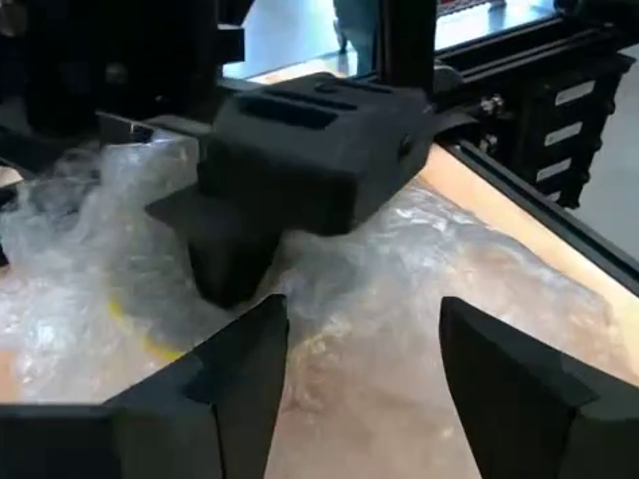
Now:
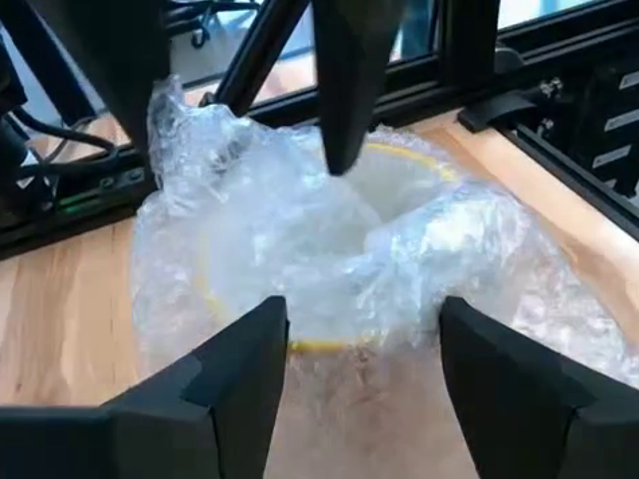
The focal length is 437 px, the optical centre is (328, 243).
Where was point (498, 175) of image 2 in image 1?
[443, 189]
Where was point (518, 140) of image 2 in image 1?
[462, 155]
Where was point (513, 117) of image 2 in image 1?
[455, 132]
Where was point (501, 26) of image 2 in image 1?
[442, 46]
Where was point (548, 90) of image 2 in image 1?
[489, 107]
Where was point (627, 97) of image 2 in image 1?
[563, 113]
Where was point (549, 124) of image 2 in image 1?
[493, 139]
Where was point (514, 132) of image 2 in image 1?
[457, 147]
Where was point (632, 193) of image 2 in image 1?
[576, 205]
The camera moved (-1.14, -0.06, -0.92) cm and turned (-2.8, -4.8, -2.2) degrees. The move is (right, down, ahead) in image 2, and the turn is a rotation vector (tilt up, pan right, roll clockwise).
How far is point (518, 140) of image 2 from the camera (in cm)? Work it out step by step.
Same point in image 1: (462, 155)
Lens distortion: small
Without the rotation = (462, 155) rotated by (2.8, 4.8, 2.2) degrees = (509, 136)
Disparity in x = 509 - 518 = -9 px, too small to triangulate
Estimated depth ≈ 31.9 cm
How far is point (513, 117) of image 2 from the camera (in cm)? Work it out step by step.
Same point in image 1: (455, 132)
Lens distortion: small
Without the rotation = (455, 132) rotated by (2.8, 4.8, 2.2) degrees = (503, 111)
Disparity in x = 503 - 513 = -10 px
Pixels from centre = 503 - 328 = 175 px
Depth = (focal length × move right - pixels from centre × move ahead) / disparity = (437 × (-1.14) - 175 × (-0.92)) / (-10) = (-498.18 - (-161)) / (-10) = -337.18 / (-10) = 33.7 cm
